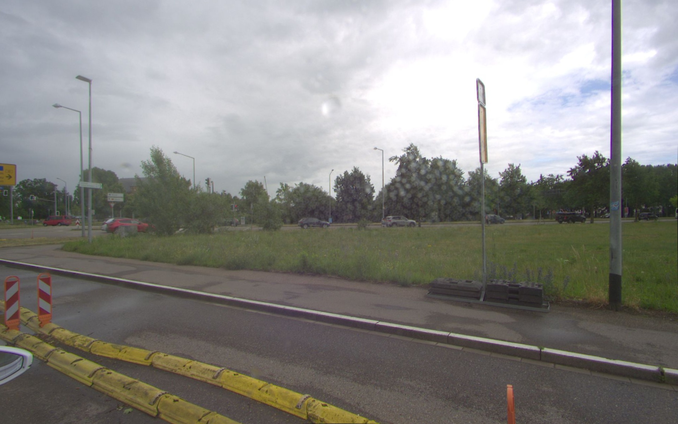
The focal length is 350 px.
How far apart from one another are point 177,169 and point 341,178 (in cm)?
4708

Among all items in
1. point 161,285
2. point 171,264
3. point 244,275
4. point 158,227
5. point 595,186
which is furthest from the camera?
point 595,186

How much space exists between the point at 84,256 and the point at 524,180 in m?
83.8

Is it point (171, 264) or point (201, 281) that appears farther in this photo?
point (171, 264)

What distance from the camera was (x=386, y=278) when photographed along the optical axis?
296 inches

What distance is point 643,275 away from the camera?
757 cm

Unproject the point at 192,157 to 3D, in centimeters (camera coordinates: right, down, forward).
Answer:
(-2113, -844, 4972)

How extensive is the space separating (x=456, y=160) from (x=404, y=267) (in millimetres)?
70888

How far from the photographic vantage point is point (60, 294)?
7.22 meters

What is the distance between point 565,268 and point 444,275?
11.5 feet

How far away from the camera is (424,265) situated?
8.61 m

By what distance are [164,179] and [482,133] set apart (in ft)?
79.2

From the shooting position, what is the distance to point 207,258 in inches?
427

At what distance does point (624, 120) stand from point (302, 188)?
6242 centimetres

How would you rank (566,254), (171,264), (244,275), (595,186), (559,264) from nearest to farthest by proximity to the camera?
(244,275)
(559,264)
(171,264)
(566,254)
(595,186)

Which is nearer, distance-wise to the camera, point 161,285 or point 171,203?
point 161,285

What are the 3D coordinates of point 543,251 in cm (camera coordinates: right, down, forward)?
(838, 130, 1426)

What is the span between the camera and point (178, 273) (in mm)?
9163

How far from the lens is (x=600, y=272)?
8018mm

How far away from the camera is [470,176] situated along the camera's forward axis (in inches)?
3008

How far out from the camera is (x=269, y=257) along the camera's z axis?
9.47 metres

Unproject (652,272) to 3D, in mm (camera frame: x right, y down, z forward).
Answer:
(7335, 1226, 8116)

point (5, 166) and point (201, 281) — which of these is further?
point (5, 166)
